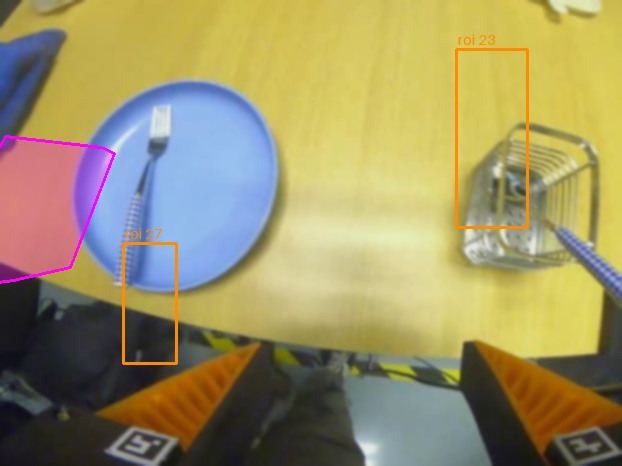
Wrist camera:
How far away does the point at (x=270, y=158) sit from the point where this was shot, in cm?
32.2 cm
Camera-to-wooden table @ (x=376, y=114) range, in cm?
34.6 cm
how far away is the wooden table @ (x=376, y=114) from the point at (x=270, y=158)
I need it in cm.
11.2 cm
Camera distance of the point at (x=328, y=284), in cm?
32.0 cm
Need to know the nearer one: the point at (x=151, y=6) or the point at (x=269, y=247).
the point at (x=269, y=247)
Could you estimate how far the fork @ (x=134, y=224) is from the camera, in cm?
31.7 cm
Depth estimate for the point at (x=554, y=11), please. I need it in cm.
35.2 cm
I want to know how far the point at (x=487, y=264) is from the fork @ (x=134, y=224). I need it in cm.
29.5 cm
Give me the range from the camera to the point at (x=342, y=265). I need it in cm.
32.2 cm
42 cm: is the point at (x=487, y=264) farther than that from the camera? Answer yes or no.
no
